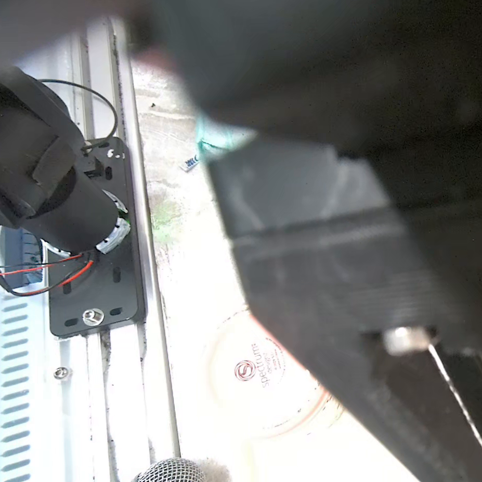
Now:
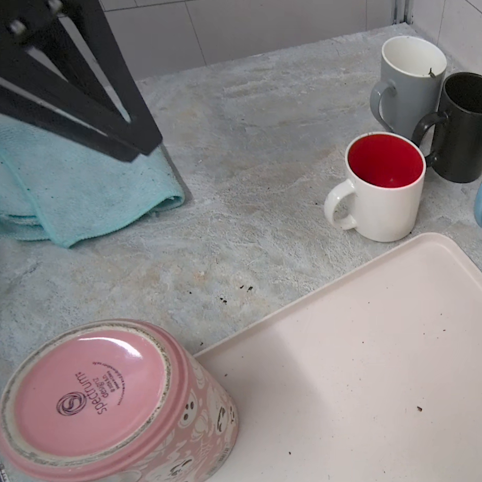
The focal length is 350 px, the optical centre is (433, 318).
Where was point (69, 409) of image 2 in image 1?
[243, 375]
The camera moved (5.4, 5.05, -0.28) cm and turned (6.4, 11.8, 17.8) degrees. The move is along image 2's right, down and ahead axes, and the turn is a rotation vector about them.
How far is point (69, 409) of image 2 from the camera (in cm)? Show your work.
In image 1: (243, 375)
Lens distortion: small, but non-square pixels can throw off triangulation
Estimated depth ≈ 18.5 cm
